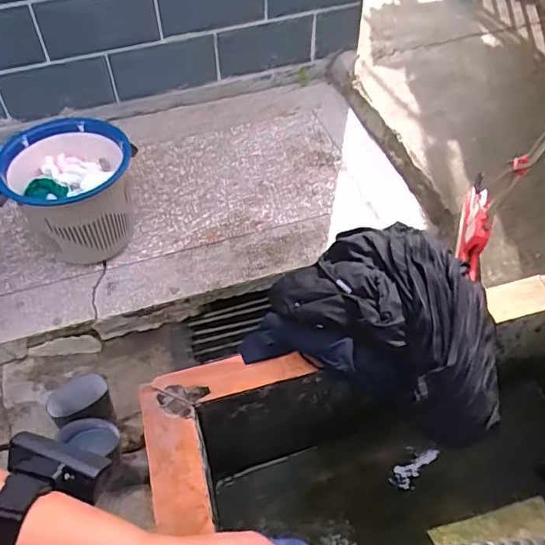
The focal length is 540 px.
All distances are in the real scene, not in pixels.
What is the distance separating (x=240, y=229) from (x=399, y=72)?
3.125 feet

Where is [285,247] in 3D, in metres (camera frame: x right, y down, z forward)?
(0.041, -0.077, 1.712)

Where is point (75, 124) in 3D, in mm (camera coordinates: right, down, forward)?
(-595, -447, 1625)

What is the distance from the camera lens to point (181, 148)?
1.985 m

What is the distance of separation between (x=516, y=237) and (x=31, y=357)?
1.509 meters

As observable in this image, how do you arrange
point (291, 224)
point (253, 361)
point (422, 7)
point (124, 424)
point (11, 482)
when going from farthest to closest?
point (422, 7) → point (291, 224) → point (124, 424) → point (253, 361) → point (11, 482)

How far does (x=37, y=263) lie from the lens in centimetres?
165.8

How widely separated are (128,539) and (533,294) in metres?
0.681

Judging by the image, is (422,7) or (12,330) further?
(422,7)

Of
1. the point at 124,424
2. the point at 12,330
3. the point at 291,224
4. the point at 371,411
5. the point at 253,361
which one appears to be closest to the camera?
the point at 253,361

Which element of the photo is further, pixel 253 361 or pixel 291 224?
pixel 291 224

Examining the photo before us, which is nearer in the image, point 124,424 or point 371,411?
point 371,411

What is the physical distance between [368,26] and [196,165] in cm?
108.4

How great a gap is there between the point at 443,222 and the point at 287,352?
118.6 centimetres

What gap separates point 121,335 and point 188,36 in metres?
1.098

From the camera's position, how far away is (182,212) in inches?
70.95

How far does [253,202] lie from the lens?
1817 millimetres

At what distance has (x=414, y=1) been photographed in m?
2.609

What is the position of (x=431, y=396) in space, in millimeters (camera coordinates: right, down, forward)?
(180, 141, 610)

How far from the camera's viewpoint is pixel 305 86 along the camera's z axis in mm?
2241

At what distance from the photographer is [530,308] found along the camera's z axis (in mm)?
786

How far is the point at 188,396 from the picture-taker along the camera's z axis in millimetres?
688

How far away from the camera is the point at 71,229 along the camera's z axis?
151.5 cm
